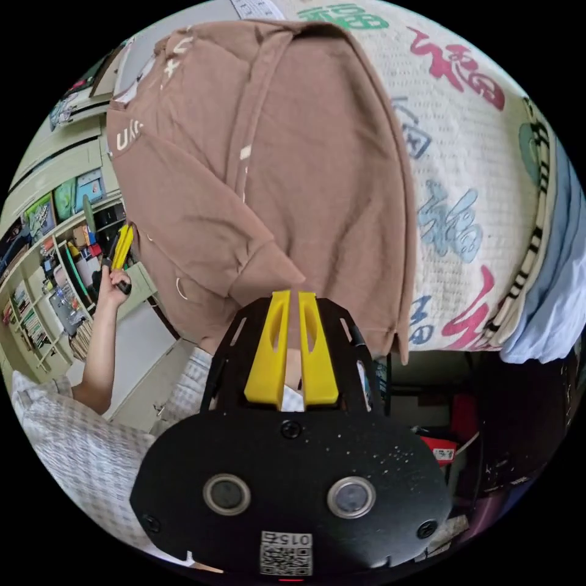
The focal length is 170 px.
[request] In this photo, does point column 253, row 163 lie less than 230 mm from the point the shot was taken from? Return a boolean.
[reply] true
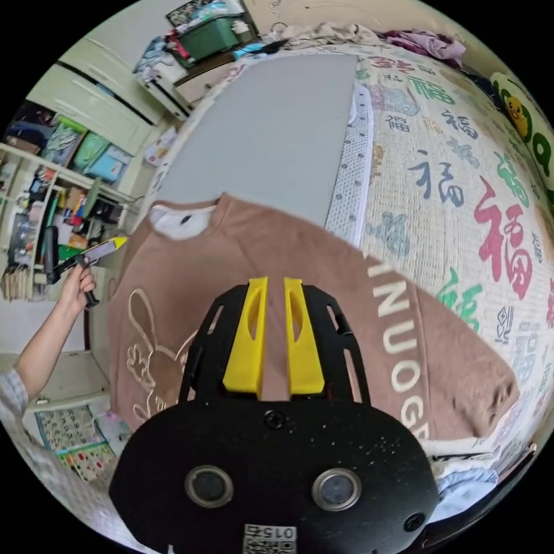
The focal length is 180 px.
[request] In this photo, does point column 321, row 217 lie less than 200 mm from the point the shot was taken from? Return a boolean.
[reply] false
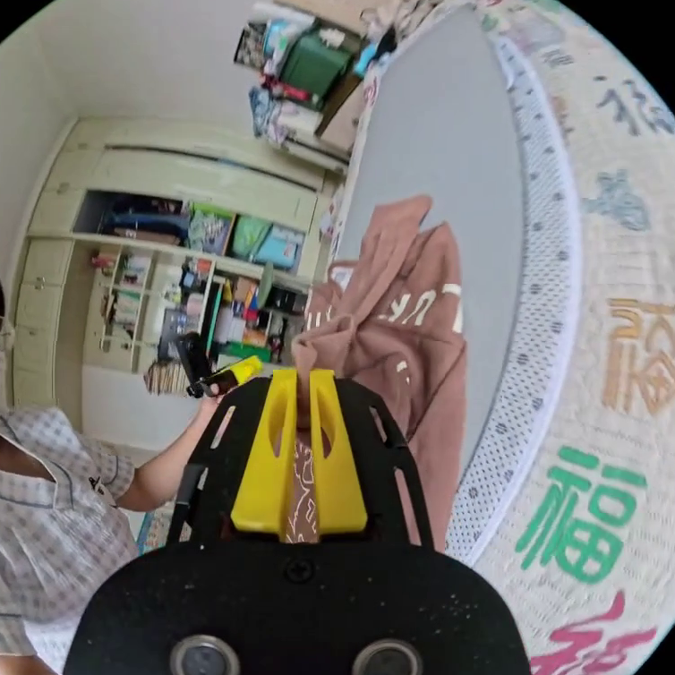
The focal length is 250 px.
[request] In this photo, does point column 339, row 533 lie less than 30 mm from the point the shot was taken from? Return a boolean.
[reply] false
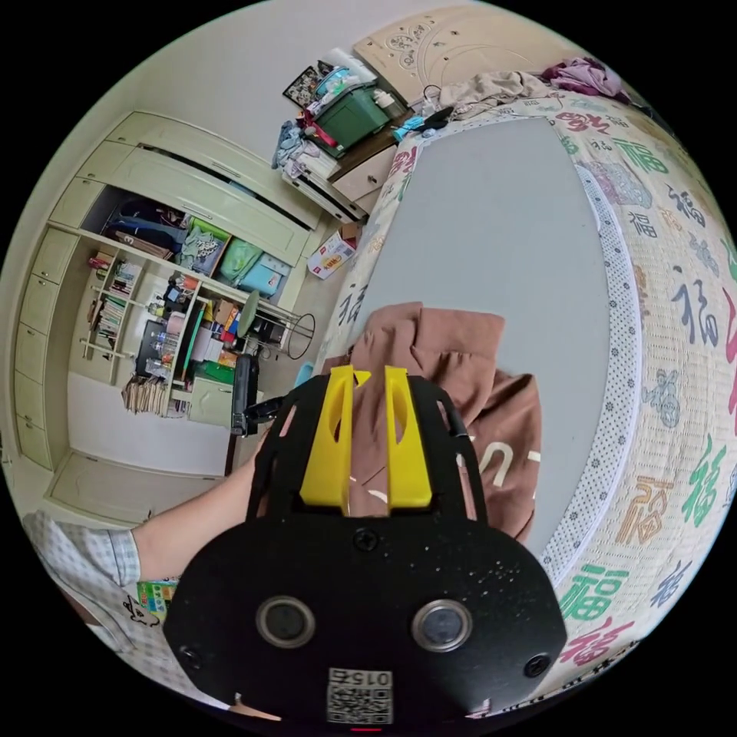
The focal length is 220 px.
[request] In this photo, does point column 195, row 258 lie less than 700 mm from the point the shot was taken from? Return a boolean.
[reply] false
